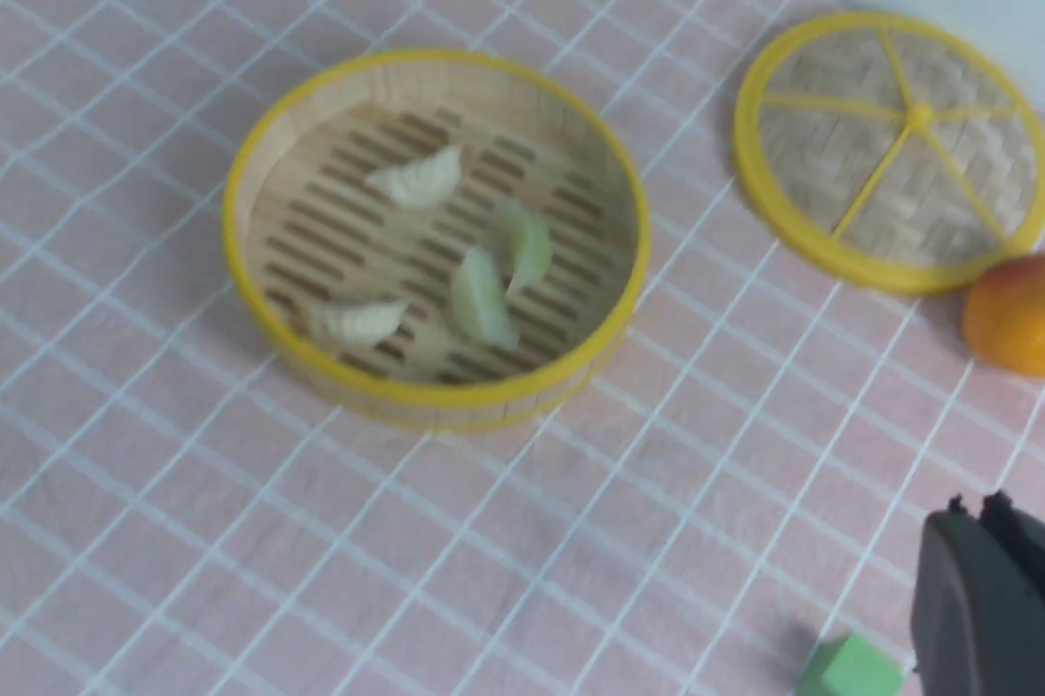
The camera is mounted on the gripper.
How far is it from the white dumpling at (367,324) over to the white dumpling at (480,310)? about 6.2 centimetres
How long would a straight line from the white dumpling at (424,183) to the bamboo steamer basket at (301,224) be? about 7.4 centimetres
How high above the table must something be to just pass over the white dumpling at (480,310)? about 3.4 centimetres
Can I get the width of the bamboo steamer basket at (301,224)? about 22.1 centimetres
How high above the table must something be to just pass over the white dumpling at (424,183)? about 4.4 centimetres
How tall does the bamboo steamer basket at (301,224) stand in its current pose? about 6.1 centimetres
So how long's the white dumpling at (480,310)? about 5.1 centimetres
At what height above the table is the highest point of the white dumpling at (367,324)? about 4.9 centimetres
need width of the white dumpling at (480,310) about 3.1 centimetres
